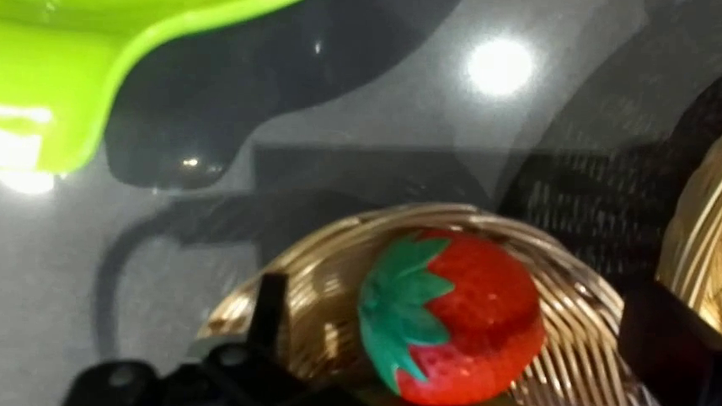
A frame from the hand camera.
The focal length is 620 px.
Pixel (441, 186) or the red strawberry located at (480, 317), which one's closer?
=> The red strawberry located at (480, 317)
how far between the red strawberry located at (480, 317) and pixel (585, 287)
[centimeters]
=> ~4.8 cm
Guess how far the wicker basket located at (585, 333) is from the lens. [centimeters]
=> ~18.2 cm
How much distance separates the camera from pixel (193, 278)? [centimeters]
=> ~20.1 cm
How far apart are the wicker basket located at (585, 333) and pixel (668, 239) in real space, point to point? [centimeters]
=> ~5.3 cm
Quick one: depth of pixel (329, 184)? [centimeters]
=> ~20.8 cm
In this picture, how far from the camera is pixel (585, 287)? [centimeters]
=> ~17.4 cm
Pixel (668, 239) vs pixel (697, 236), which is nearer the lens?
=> Pixel (697, 236)
